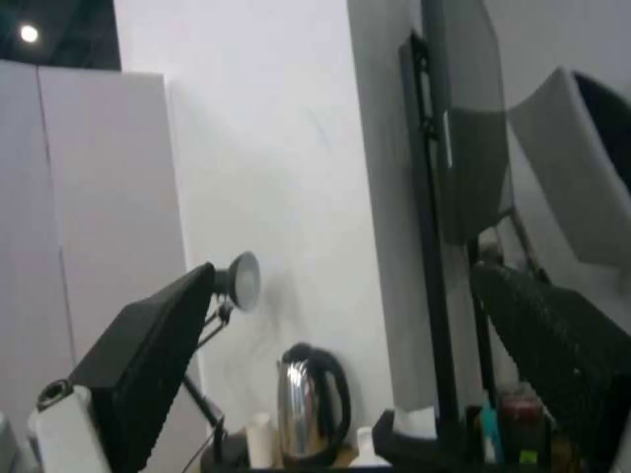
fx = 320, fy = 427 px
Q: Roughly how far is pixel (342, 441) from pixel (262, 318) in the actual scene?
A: 14.9 in.
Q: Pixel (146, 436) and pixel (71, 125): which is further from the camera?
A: Pixel (71, 125).
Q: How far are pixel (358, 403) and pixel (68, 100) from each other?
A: 44.9 in.
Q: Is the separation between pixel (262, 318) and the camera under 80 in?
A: Yes.
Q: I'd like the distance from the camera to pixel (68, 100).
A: 40.0 in.
